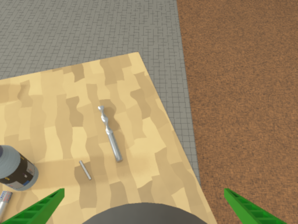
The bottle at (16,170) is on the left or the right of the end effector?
left
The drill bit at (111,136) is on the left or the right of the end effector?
left
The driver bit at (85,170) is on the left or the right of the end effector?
left
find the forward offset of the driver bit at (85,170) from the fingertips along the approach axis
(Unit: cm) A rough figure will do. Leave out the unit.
21
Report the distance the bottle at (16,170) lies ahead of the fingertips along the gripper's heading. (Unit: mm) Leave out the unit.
157
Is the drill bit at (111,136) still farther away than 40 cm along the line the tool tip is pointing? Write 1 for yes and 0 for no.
0
